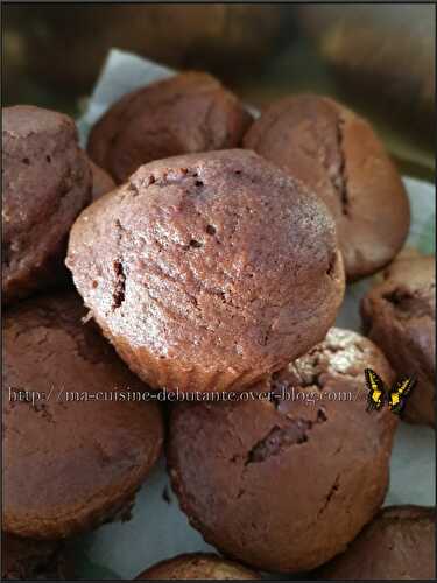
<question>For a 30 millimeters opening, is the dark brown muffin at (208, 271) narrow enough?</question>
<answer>no</answer>
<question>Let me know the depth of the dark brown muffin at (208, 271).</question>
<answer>approx. 8.9 inches</answer>
